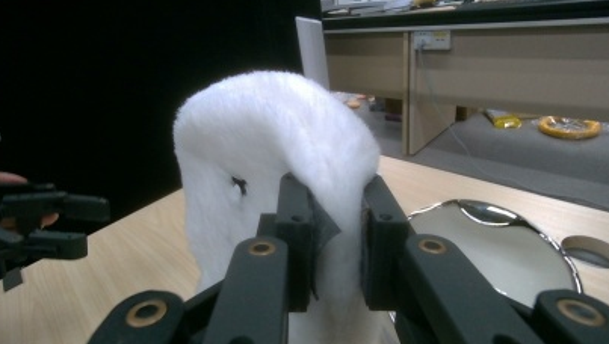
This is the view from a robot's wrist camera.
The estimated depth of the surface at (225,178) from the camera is 15.4 centimetres.
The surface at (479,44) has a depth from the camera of 142.2 centimetres.
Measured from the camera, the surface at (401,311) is 7.9 centimetres away.
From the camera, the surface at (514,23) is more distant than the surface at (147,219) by 74.3 centimetres.
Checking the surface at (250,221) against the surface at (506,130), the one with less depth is the surface at (250,221).
